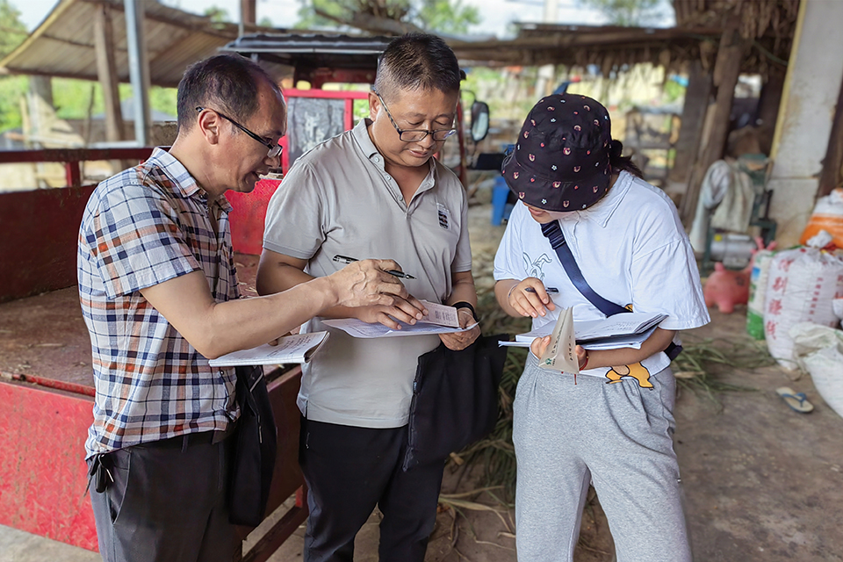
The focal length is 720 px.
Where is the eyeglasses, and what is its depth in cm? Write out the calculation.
Position in the image: (262, 140)
Opposite edges: (197, 107), (280, 153)
Size in pixels = √((280 − 197)² + (153 − 107)²) = 95 px
Physical size ≈ 16.3 cm
Distance = focal length × physical size / size in pixels = 720 × 16.3 / 95 = 123.5 cm
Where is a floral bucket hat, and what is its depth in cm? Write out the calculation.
Position in the image: (561, 154)
Opposite edges: (539, 207), (586, 97)
Size in pixels = √((586 − 539)² + (207 − 97)²) = 120 px
Physical size ≈ 22.0 cm
Distance = focal length × physical size / size in pixels = 720 × 22.0 / 120 = 132.0 cm
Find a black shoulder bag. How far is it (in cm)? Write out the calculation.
Position in the image: (251, 450)
Opposite edges: (249, 526), (256, 366)
Size in pixels = √((256 − 249)² + (526 − 366)²) = 160 px
Physical size ≈ 29.8 cm
Distance = focal length × physical size / size in pixels = 720 × 29.8 / 160 = 134.1 cm
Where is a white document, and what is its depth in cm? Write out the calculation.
Position in the image: (602, 332)
Opposite edges: (499, 342), (666, 316)
Size in pixels = √((666 − 499)² + (342 − 316)²) = 169 px
Physical size ≈ 29.7 cm
Distance = focal length × physical size / size in pixels = 720 × 29.7 / 169 = 126.5 cm
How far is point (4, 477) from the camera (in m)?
1.574
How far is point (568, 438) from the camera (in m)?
1.440
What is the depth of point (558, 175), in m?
1.315
